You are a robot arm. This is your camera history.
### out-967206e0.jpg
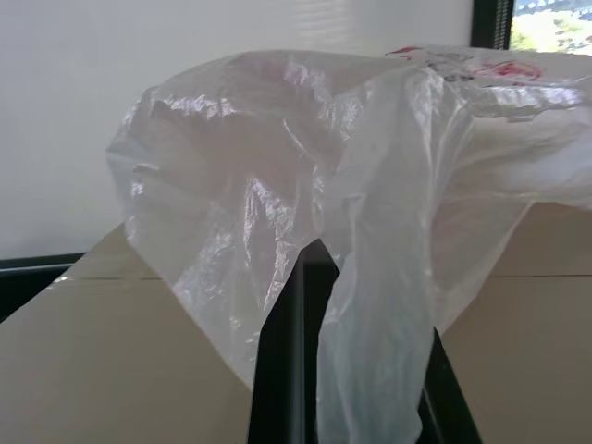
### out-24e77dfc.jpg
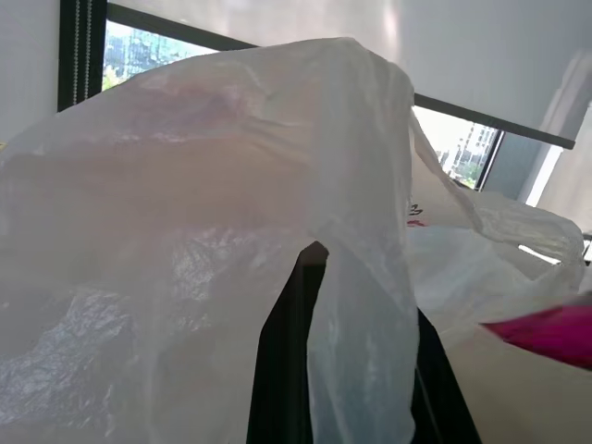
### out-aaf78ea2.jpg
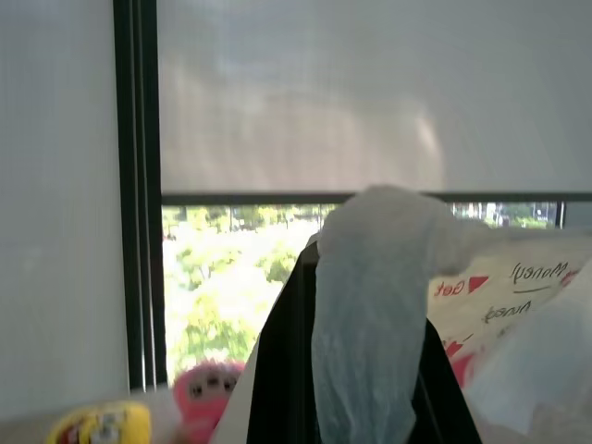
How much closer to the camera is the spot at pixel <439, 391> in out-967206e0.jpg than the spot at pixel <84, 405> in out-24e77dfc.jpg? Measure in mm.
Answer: 64 mm.
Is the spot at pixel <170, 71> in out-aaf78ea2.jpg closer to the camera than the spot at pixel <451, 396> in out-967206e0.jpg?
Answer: Nope.
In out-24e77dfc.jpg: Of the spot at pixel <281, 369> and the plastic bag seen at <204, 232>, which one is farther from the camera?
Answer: The plastic bag seen at <204, 232>.
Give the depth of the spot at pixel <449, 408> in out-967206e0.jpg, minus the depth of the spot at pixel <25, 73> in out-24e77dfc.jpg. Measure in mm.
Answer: -556 mm.
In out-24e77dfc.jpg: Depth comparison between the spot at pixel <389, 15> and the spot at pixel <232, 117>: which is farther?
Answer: The spot at pixel <389, 15>.
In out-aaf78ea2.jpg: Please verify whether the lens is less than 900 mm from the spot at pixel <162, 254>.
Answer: Yep.
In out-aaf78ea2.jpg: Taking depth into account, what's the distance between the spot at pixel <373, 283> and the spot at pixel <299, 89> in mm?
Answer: 739 mm.
